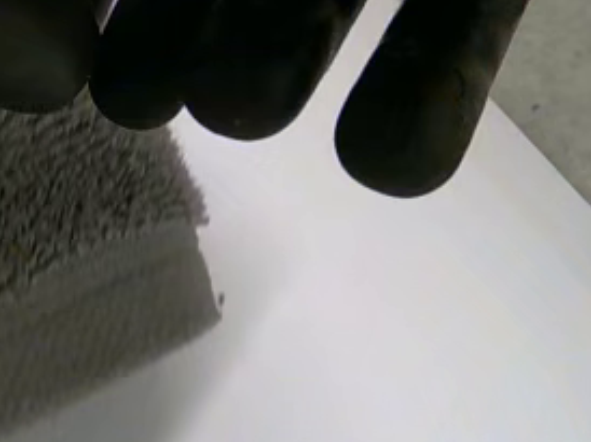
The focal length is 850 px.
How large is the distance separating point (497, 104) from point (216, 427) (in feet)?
1.648

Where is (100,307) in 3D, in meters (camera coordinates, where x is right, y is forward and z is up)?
(-0.043, 0.182, -0.019)

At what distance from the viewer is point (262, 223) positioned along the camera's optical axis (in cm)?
26.1

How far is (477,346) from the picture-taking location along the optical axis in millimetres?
319

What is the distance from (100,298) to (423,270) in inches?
6.69

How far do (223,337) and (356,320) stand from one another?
0.215ft

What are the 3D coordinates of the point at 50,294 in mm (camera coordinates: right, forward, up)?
(-51, 172, -15)

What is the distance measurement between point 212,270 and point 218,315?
1.5cm

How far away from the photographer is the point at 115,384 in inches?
6.86

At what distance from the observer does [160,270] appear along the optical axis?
0.203m

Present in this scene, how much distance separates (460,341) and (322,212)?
0.067 m

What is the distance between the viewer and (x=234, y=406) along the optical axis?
200mm

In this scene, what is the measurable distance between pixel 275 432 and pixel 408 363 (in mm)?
80

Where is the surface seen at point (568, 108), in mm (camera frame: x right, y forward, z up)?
(187, 635, 79)

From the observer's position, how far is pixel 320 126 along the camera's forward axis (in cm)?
34.8

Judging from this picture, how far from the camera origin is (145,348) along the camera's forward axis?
0.615ft

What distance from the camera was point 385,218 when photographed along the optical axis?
33.3cm

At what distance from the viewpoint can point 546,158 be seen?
64.4 centimetres
